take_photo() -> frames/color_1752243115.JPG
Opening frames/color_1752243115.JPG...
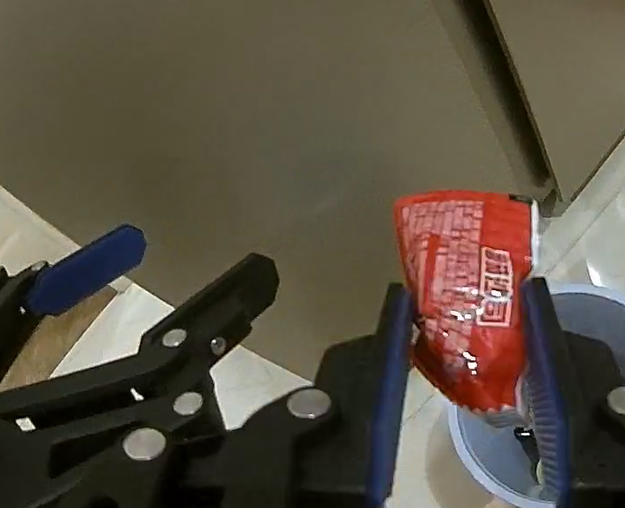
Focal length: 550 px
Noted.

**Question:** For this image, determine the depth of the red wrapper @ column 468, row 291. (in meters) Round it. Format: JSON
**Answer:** {"value_m": 0.11}

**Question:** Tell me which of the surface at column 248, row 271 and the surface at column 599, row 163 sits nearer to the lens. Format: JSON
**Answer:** {"value": "surface at column 248, row 271"}

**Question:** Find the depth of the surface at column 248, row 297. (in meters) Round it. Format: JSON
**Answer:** {"value_m": 0.16}

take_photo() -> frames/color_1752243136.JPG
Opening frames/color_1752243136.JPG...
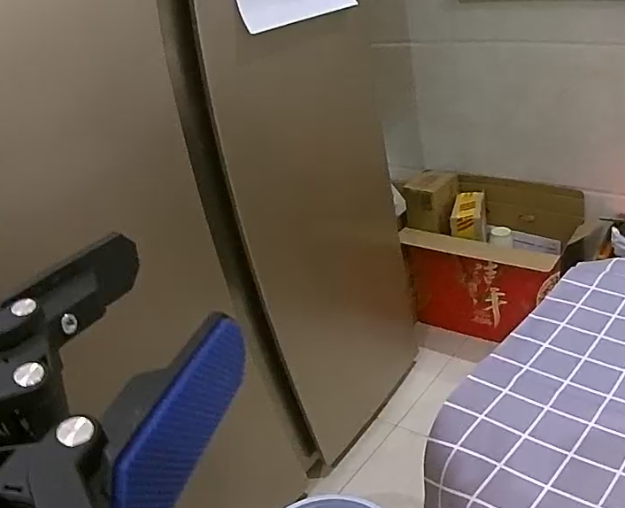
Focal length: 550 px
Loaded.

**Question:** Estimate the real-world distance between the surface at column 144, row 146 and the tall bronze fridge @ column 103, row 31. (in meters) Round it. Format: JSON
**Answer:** {"value_m": 0.17}

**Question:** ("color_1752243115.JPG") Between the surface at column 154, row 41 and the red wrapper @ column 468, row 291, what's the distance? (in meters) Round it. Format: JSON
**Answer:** {"value_m": 0.35}

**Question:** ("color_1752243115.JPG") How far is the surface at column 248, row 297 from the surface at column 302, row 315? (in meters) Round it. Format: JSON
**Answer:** {"value_m": 0.49}

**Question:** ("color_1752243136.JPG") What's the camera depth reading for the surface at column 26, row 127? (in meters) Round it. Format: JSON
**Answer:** {"value_m": 0.59}

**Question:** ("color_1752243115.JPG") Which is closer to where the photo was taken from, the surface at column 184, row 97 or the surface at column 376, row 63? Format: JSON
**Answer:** {"value": "surface at column 184, row 97"}

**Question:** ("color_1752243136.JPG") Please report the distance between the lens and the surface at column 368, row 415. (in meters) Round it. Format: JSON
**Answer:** {"value_m": 1.29}

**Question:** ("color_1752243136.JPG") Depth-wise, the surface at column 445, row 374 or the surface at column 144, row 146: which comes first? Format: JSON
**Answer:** {"value": "surface at column 144, row 146"}

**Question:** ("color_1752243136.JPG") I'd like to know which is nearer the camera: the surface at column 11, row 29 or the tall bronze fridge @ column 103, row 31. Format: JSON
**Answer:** {"value": "surface at column 11, row 29"}

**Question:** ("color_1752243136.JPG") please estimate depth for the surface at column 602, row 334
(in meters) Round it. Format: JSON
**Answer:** {"value_m": 0.43}

